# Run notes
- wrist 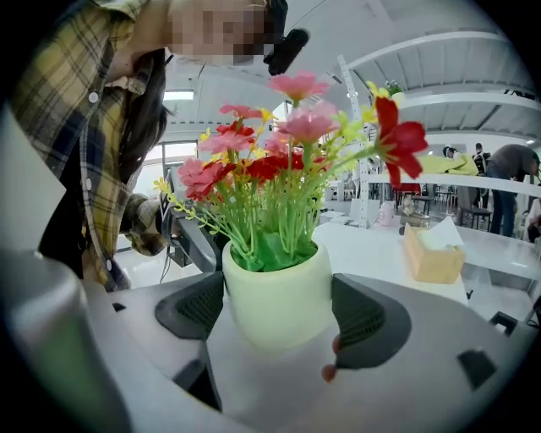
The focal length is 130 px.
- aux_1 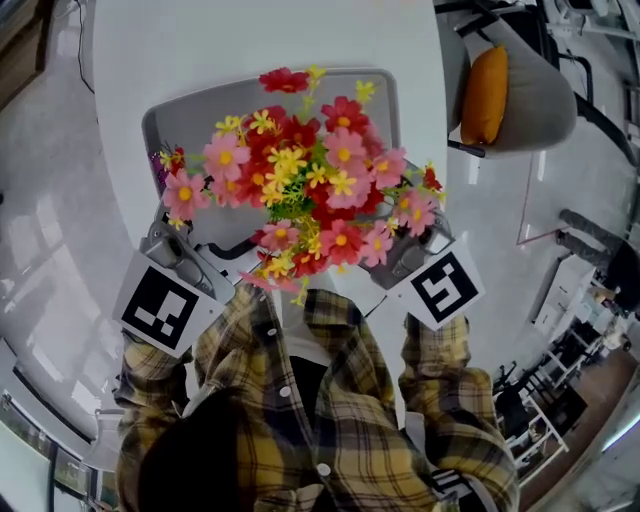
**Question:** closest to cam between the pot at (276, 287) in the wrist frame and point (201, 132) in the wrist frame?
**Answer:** the pot at (276, 287) in the wrist frame

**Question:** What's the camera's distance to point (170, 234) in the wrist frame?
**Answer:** 0.16m

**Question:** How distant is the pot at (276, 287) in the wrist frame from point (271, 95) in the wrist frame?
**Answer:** 3.04m

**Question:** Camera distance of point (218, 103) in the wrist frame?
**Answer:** 2.22m

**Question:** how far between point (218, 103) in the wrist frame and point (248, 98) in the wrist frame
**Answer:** 0.70m

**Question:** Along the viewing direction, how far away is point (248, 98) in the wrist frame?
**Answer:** 2.22m

